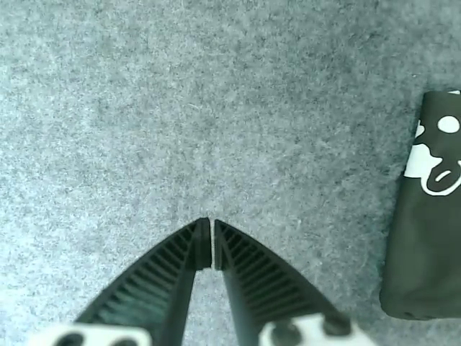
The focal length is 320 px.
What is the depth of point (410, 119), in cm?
21.9
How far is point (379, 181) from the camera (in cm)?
22.9
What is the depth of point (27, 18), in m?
0.207
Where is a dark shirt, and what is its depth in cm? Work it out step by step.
Position in the image: (425, 217)
Edges: (420, 111), (420, 319)
Span in the image = 319 - 111 = 208 px
Physical span ~ 15.2 cm
Depth = focal length * physical span / span in the image = 320 * 15.2 / 208 = 23.4 cm
